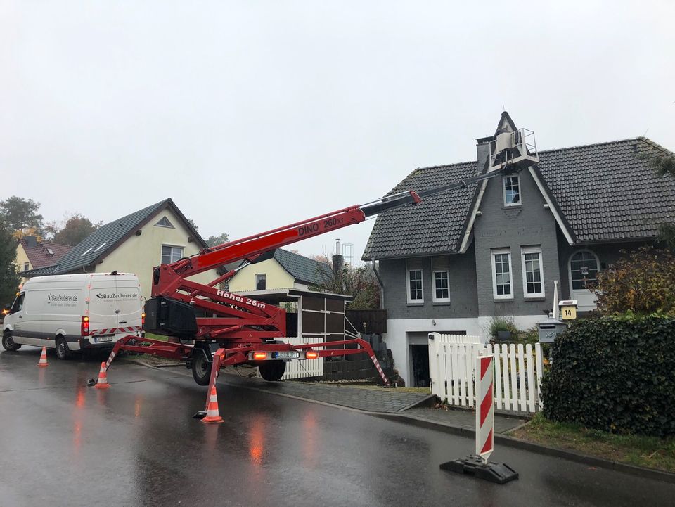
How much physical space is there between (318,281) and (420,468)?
2864 cm

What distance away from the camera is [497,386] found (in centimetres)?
903

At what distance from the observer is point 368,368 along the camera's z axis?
1798 centimetres

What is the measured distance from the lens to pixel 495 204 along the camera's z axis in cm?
2016

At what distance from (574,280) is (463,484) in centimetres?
1561

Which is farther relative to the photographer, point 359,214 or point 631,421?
point 359,214

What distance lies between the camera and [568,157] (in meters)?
22.1

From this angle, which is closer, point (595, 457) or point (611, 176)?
point (595, 457)

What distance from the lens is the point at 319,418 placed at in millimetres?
8609

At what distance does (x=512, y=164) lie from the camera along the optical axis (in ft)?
52.1

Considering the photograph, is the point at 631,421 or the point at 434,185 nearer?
the point at 631,421

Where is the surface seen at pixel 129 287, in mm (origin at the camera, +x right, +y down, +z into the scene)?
(-6579, 1087, 16141)

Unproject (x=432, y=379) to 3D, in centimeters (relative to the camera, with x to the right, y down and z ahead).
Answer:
(185, 244, 992)

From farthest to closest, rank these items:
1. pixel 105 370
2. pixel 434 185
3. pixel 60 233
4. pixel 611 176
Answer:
pixel 60 233, pixel 434 185, pixel 611 176, pixel 105 370

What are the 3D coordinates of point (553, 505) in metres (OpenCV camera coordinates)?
(2.08, 2.43, 4.93)

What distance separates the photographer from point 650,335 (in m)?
6.93

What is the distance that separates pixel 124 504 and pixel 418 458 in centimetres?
343

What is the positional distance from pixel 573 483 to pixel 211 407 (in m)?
5.21

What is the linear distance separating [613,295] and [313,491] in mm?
10050

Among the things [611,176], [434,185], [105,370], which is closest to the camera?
[105,370]

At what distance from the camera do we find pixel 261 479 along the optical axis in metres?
5.42

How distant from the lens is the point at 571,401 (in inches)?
303

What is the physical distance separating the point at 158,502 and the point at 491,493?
326 cm
